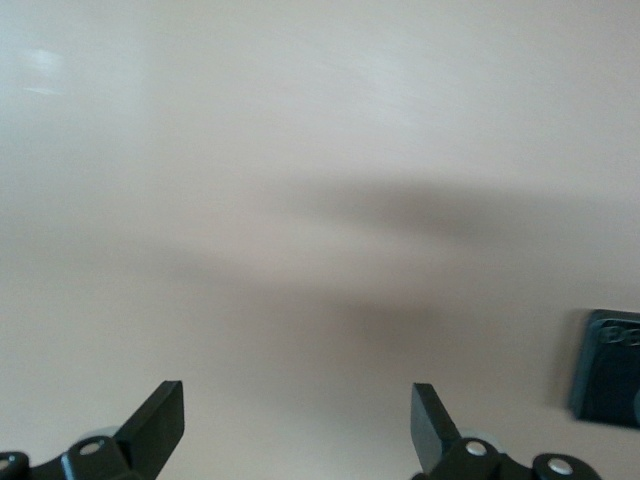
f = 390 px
Could you work out the distance between the point at (x=516, y=456) and the point at (x=532, y=220)? In inches, please. Approximately 7.6 inches.
What's the distance to the point at (x=303, y=127) from the camera position? In inches, please. Approximately 10.9 inches.
What is the depth value of the point at (x=107, y=200)? In inches, please. Approximately 12.9 inches.
